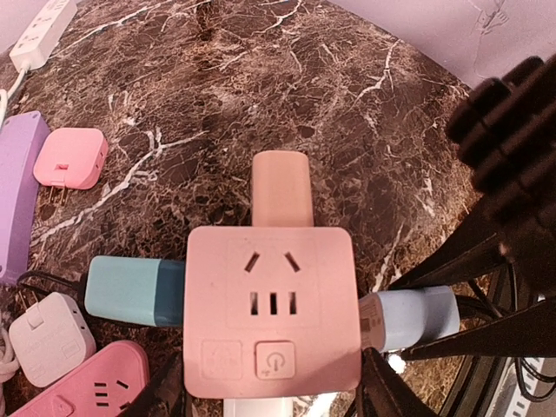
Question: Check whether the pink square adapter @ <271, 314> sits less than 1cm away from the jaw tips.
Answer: No

